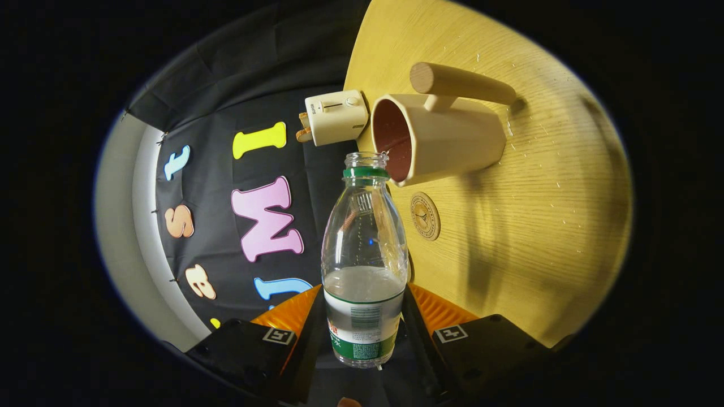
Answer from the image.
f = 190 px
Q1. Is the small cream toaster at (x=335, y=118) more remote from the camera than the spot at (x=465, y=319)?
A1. yes

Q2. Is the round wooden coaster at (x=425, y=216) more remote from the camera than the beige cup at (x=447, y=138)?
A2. yes

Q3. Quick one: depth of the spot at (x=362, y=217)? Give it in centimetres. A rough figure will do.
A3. around 11 cm

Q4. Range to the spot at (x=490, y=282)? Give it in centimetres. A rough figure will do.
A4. around 20 cm

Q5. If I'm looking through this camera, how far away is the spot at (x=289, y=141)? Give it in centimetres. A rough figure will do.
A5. around 74 cm

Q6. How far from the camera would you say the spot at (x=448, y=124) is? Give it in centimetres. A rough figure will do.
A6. around 11 cm

